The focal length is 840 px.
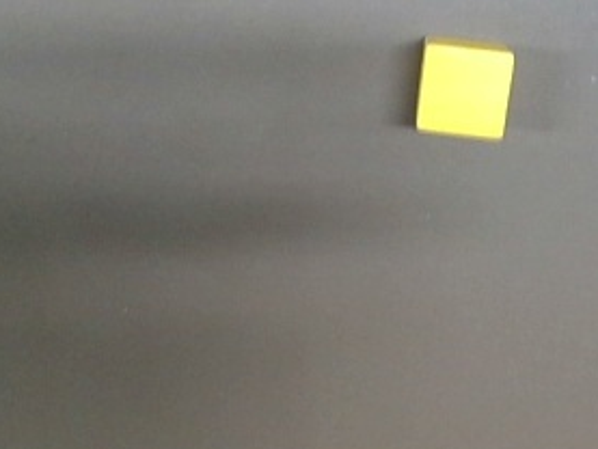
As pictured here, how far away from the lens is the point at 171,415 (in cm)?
59.8

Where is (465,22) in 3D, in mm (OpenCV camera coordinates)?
(100, -122, 491)

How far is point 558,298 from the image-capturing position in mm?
534

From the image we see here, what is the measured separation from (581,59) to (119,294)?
0.335 metres

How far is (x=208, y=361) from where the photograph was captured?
1.909 feet

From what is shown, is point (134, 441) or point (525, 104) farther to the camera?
point (134, 441)

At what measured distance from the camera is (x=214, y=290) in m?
0.566

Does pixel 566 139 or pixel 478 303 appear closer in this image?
pixel 566 139

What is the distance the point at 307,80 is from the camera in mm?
515

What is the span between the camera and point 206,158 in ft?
1.771

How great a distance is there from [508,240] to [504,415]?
125 mm

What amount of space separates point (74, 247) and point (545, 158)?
0.310 metres

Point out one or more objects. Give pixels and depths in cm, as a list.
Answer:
- block [465,91]: 45.9 cm

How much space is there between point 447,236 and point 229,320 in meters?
0.156

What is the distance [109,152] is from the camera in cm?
54.8

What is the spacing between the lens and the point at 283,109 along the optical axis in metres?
0.523

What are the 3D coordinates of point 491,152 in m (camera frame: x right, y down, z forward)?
(0.120, -0.045, 0.512)

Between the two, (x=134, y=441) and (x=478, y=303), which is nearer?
(x=478, y=303)
